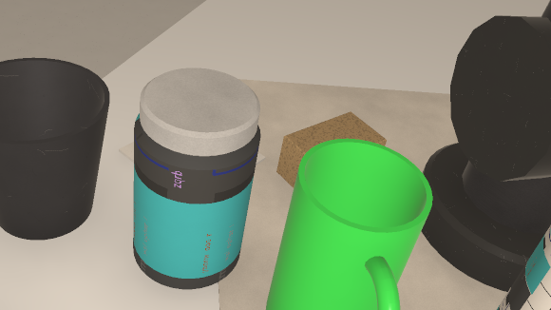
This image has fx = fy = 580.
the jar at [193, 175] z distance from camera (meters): 0.288
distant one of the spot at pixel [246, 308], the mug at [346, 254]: spot at pixel [246, 308]
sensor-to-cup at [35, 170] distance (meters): 0.318
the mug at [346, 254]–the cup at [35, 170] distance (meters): 0.174
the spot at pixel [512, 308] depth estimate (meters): 0.291
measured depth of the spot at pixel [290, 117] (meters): 0.506
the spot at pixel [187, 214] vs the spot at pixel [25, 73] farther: spot at pixel [25, 73]
